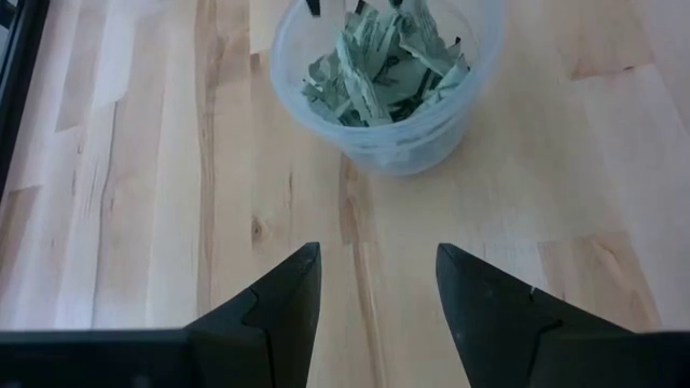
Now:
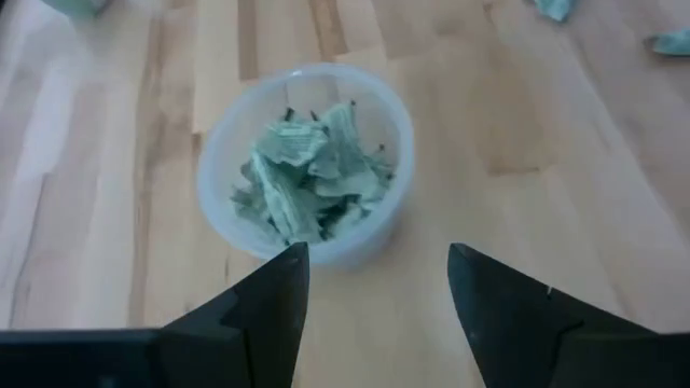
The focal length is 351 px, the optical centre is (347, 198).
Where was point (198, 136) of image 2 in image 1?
[257, 55]
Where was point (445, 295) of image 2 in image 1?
[520, 203]
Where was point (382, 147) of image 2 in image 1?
[458, 40]
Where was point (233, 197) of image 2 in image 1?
[304, 91]
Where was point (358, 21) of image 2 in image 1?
out of view
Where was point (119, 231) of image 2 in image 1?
[186, 150]
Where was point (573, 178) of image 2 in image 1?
[676, 76]
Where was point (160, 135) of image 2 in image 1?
[219, 58]
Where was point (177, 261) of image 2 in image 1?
[243, 176]
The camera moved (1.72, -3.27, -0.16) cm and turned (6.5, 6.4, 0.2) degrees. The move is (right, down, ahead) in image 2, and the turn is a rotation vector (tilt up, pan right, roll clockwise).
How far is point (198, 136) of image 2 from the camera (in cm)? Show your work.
In image 1: (257, 55)
Lens distortion: small
Without the rotation = (257, 55) rotated by (-6.5, -6.4, -0.2) degrees = (218, 96)
Shift in y = 96 - 136 = -40 px
Pixels from centre = 96 - 198 = -102 px
Depth = (focal length * move down - pixels from centre * move ahead) / shift = (351 * (-3.27) - (-102) * (-0.16)) / (-40) = (-1147.77 - 16.32) / (-40) = -1164.09 / (-40) = 29.1 cm
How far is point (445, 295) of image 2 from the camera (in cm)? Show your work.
In image 1: (520, 203)
Lens distortion: small
Without the rotation = (520, 203) rotated by (-6.5, -6.4, -0.2) degrees = (475, 241)
Shift in y = 241 - 295 = -54 px
Pixels from centre = 241 - 198 = 43 px
Depth = (focal length * move down - pixels from centre * move ahead) / shift = (351 * (-3.27) - 43 * (-0.16)) / (-54) = (-1147.77 - (-6.88)) / (-54) = -1140.89 / (-54) = 21.1 cm
